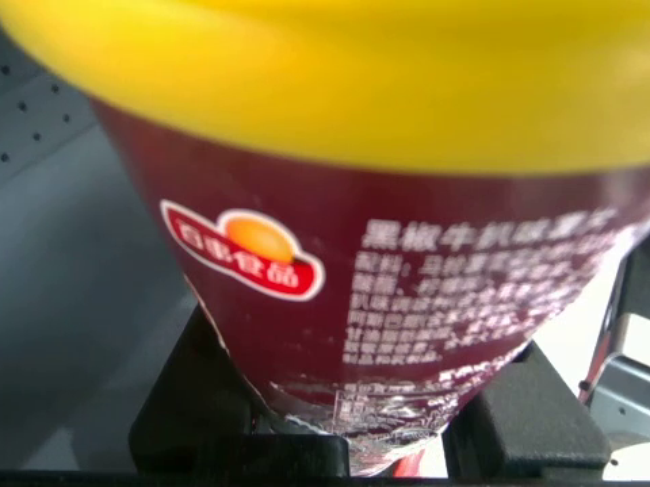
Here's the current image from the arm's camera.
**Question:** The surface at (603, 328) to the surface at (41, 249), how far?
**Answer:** 0.495 metres

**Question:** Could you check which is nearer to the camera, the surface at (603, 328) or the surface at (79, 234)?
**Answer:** The surface at (79, 234)

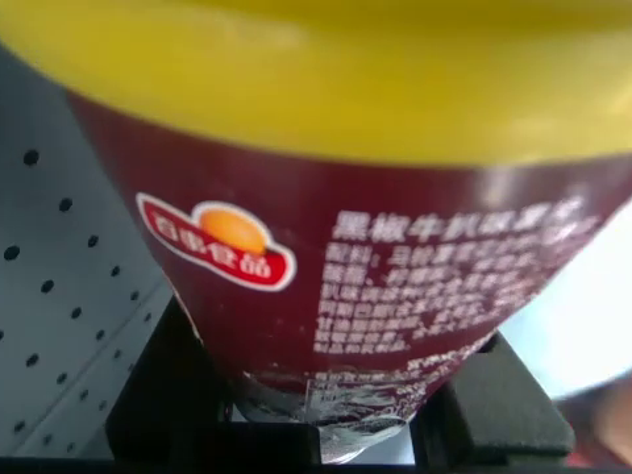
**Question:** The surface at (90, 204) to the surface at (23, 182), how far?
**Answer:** 0.031 metres

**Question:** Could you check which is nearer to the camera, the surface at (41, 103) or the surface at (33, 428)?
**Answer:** The surface at (41, 103)

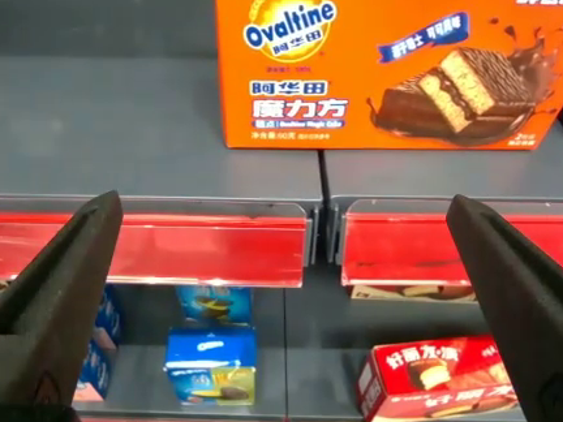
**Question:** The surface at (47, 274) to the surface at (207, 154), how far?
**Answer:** 0.156 metres

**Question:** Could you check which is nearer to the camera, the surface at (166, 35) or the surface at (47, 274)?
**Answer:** The surface at (47, 274)

